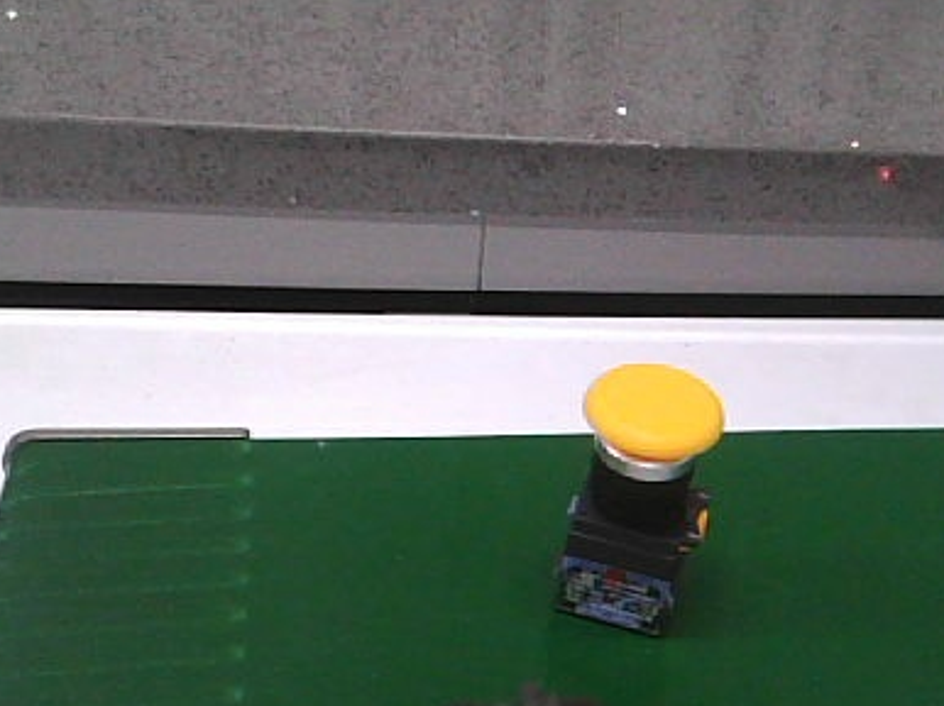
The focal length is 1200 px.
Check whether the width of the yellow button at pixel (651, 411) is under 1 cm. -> No.
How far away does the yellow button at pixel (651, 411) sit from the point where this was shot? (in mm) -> 314 mm.
